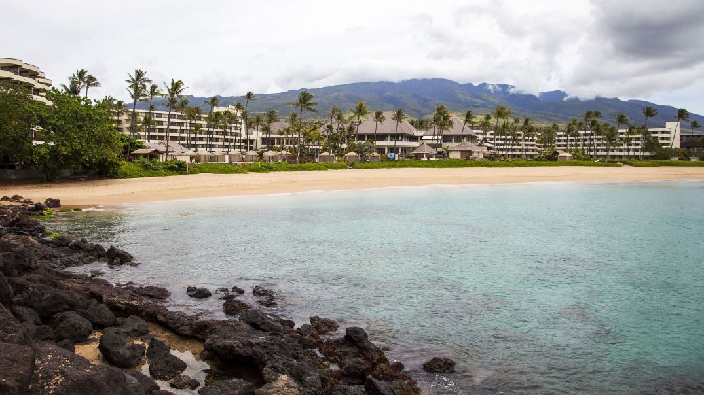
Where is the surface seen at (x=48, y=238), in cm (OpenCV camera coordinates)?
(-1162, 157, 1769)

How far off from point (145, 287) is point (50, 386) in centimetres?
756

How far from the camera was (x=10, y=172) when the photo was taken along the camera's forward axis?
3839 centimetres

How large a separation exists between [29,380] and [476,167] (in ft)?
221

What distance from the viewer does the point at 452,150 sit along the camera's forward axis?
7984cm

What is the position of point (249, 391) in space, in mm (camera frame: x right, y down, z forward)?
(-1365, 2577, 6142)

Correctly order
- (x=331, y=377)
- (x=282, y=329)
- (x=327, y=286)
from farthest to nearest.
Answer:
(x=327, y=286)
(x=282, y=329)
(x=331, y=377)

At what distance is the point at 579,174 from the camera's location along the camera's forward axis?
65.0 m

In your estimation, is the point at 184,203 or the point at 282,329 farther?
the point at 184,203

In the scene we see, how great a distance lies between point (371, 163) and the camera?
65.6 meters

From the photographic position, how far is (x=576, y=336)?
9617 millimetres

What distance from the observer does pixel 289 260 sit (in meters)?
15.9

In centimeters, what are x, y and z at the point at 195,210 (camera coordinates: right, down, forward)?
(-969, 83, 2862)

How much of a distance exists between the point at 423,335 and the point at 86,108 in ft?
127

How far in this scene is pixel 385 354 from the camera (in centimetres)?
850

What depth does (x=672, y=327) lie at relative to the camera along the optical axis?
402 inches

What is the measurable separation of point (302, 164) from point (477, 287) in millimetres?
50546

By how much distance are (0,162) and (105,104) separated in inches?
372

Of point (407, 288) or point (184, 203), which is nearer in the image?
point (407, 288)

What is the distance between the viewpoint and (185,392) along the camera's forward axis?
6.59m

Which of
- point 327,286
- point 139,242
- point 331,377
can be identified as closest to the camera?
point 331,377

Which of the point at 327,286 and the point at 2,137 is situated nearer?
the point at 327,286

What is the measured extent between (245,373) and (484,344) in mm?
4608
